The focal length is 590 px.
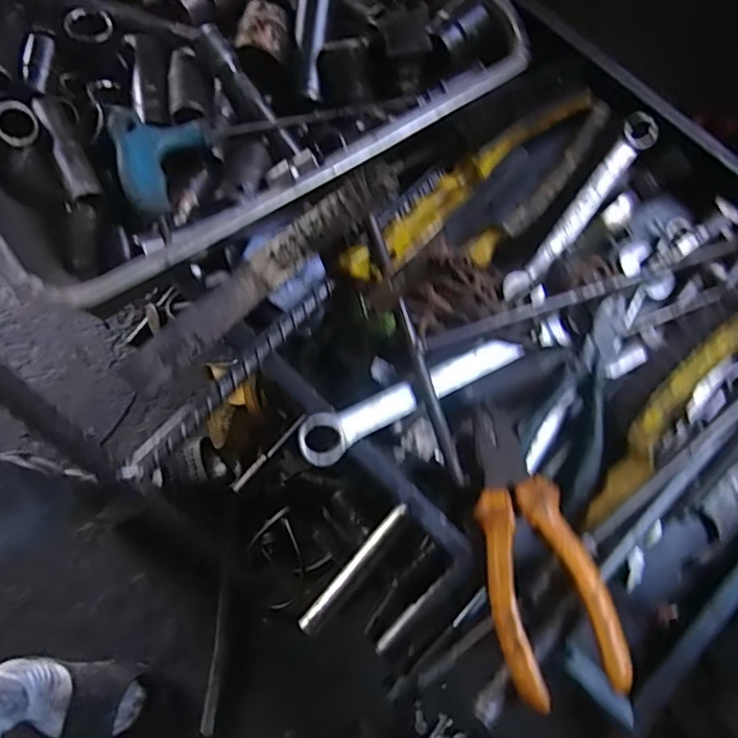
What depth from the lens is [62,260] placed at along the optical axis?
0.386m

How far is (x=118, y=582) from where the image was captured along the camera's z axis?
1028 millimetres

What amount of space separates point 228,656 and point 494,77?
946mm

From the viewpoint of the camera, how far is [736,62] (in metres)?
0.754

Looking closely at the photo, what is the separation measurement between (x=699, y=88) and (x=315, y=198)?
2.185 feet

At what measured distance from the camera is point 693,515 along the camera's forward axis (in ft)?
1.297

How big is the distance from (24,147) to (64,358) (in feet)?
2.760

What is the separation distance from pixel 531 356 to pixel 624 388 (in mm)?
72

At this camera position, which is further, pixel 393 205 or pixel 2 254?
pixel 393 205

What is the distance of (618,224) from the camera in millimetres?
416

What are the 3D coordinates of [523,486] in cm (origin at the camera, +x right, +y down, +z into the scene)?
(9.3, 7.1, 35.4)

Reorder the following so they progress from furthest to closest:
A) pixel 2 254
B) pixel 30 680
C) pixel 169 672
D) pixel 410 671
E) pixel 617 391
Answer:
pixel 169 672 > pixel 30 680 > pixel 410 671 > pixel 617 391 > pixel 2 254

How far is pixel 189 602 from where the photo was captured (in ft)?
3.313

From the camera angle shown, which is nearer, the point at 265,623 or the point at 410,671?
the point at 410,671

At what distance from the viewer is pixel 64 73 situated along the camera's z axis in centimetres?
40.6

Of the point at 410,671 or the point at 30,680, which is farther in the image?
the point at 30,680

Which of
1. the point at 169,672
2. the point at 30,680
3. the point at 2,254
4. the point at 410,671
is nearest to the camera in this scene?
the point at 2,254

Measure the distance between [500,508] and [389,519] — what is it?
286 mm

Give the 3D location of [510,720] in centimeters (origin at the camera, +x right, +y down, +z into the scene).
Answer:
(22.2, 55.0, 91.9)

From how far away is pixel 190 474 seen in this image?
1007 millimetres

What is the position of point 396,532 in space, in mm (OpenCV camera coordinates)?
(29, 173, 621)

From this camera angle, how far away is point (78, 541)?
3.434 feet

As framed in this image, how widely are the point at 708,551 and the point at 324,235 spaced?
33.6 centimetres
